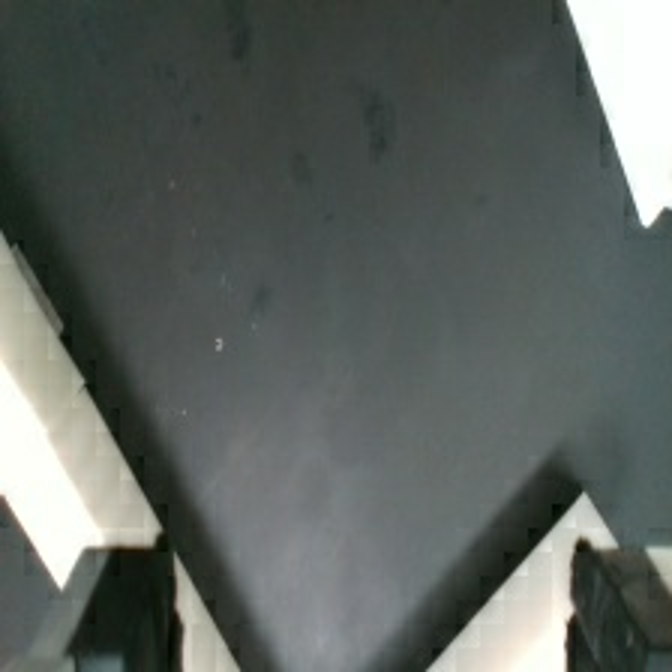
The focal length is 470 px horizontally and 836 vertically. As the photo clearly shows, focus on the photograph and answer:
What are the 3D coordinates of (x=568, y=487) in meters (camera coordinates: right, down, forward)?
(0.100, 0.039, 0.209)

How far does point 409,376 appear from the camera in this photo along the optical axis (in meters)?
0.198

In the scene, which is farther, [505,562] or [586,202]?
[505,562]

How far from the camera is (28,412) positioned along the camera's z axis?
0.556ft

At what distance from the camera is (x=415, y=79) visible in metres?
0.179

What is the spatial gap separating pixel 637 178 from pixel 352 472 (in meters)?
0.131

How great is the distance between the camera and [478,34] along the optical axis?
0.582 ft

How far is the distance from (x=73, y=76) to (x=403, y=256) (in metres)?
0.129

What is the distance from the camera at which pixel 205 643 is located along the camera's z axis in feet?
0.672

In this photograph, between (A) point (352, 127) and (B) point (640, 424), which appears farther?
(B) point (640, 424)

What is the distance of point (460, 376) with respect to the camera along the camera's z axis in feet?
0.653

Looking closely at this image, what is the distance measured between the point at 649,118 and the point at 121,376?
21.4 cm

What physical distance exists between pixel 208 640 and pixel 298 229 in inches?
4.27

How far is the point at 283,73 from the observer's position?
0.581ft

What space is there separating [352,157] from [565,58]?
0.083 m

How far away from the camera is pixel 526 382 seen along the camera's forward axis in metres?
0.201

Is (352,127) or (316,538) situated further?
(316,538)

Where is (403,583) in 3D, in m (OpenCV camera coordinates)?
(0.028, 0.064, 0.214)

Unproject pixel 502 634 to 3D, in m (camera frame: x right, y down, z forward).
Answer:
(0.068, 0.072, 0.202)

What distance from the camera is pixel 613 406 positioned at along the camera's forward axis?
0.204m

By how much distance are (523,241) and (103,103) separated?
16.4cm
